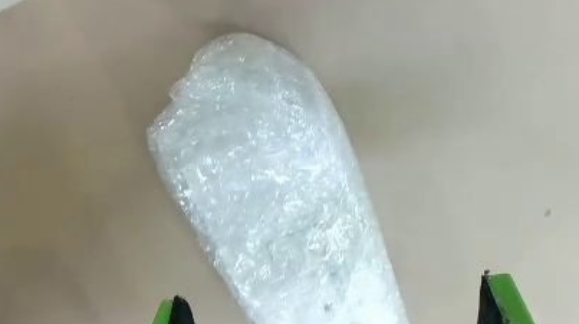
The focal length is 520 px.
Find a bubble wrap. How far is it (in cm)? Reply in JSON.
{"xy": [249, 145], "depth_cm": 14.8}
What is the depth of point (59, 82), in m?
0.209
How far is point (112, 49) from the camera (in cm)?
20.7
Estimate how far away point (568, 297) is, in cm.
29.1
